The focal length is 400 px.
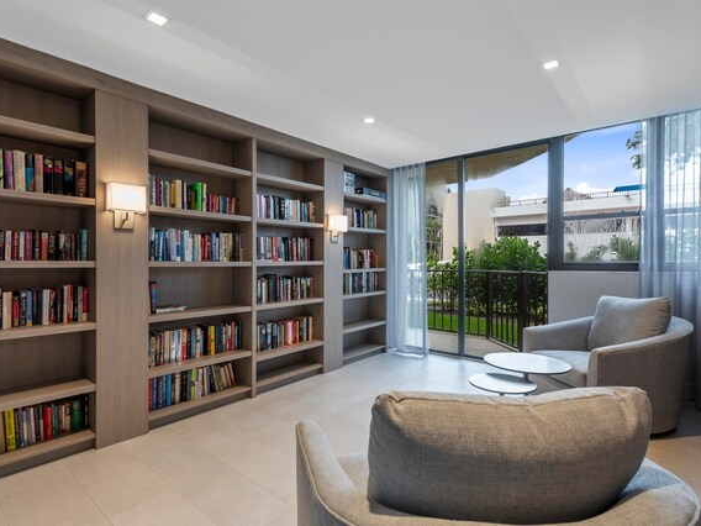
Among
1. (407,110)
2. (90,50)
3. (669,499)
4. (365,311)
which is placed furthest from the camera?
(365,311)

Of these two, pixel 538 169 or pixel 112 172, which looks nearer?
pixel 112 172

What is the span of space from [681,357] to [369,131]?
2995 millimetres

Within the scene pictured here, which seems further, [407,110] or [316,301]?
[316,301]

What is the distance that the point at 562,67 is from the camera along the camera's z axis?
8.45 ft

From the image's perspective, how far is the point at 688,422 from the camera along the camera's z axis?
3.02m

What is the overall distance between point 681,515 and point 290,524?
1594 mm

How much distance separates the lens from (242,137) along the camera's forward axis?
3.66 metres

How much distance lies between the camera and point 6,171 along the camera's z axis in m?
2.40

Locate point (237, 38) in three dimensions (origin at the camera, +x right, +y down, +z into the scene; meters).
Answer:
(-0.62, -1.23, 2.23)

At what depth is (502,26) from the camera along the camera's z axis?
7.01 feet

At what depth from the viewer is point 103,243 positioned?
2.67m

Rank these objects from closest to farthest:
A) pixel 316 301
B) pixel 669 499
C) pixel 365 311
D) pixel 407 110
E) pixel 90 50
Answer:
pixel 669 499 → pixel 90 50 → pixel 407 110 → pixel 316 301 → pixel 365 311

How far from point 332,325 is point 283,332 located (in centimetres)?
62

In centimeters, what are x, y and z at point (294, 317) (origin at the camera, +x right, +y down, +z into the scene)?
(-61, 60, 442)

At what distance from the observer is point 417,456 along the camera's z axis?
84 centimetres

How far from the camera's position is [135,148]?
2831 millimetres

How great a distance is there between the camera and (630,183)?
3.85m

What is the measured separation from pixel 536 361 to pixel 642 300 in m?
0.97

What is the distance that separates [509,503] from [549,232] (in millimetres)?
3928

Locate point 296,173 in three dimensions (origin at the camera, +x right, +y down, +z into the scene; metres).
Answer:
(-0.60, -0.99, 4.49)

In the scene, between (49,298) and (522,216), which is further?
(522,216)

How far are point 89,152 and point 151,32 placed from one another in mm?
1039
